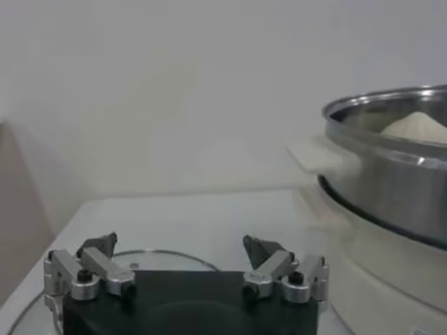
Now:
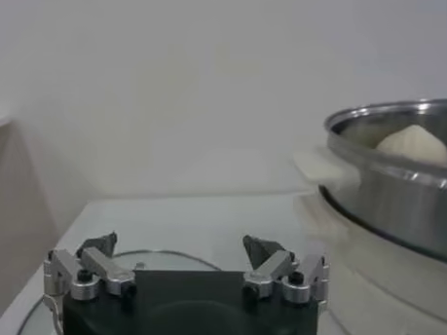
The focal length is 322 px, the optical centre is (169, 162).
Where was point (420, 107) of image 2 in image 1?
[423, 93]
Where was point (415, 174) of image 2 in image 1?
[421, 159]
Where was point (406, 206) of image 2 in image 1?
[411, 194]
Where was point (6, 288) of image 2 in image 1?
[3, 292]
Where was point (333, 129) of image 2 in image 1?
[332, 116]
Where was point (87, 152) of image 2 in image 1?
[81, 151]
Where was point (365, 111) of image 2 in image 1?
[365, 99]
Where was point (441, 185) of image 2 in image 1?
out of view
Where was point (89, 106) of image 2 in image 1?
[82, 104]
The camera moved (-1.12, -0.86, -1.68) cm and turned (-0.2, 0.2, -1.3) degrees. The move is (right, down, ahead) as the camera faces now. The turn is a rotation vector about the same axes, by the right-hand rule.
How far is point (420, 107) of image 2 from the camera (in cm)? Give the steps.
In image 1: (423, 93)
Lens distortion: small
With the camera's turn undone = (423, 93) rotated by (0.2, -0.2, 1.3) degrees = (423, 98)
Shift in y = 98 - 107 = -9 px, too small to triangulate
Depth ≈ 41.4 cm
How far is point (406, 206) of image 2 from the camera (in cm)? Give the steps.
In image 1: (411, 194)
Lens distortion: small
With the camera's turn undone = (411, 194) rotated by (0.2, -0.2, 1.3) degrees = (408, 198)
Shift in y = 198 - 206 = -8 px, too small to triangulate
Depth ≈ 25.0 cm
